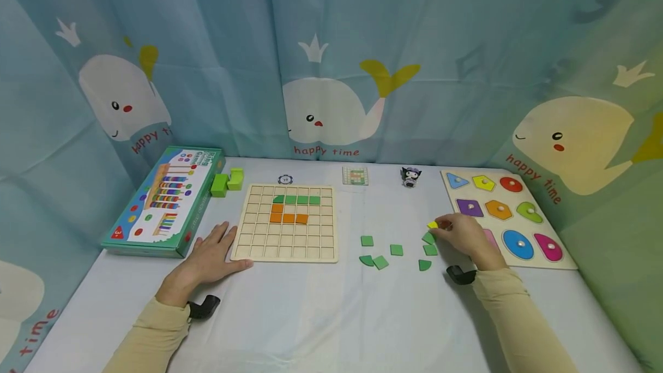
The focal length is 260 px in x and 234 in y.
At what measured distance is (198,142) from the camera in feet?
2.249

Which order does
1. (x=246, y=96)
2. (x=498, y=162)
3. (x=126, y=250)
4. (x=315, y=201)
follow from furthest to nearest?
(x=498, y=162), (x=315, y=201), (x=246, y=96), (x=126, y=250)

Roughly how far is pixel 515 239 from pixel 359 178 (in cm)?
39.0

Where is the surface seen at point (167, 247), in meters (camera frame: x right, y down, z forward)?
(-0.315, 0.129, 0.484)

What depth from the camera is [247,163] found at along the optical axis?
0.710m

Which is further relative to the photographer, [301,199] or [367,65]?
[301,199]

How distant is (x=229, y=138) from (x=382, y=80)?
40.6cm

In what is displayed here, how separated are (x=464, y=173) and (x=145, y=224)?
2.631 ft

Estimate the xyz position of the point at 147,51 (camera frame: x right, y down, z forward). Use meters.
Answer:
(-0.365, -0.296, 0.491)

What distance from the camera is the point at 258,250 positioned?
0.546 meters

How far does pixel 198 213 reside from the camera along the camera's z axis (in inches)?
22.55

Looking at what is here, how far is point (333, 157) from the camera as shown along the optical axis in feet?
2.392

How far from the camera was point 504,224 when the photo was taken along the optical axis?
0.642 metres

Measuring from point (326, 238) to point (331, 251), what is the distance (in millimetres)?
35

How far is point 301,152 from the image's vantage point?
70.9cm

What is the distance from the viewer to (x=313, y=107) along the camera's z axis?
0.567 m

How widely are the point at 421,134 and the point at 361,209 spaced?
26.0cm

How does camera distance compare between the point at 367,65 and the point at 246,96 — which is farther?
the point at 246,96

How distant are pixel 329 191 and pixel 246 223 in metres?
0.222

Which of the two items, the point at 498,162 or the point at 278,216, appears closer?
the point at 278,216

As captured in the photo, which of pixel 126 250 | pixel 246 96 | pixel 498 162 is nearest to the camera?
pixel 126 250

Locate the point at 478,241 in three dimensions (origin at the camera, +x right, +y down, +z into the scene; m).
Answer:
(0.269, 0.112, 0.491)

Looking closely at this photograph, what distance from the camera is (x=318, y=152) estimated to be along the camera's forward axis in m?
0.720
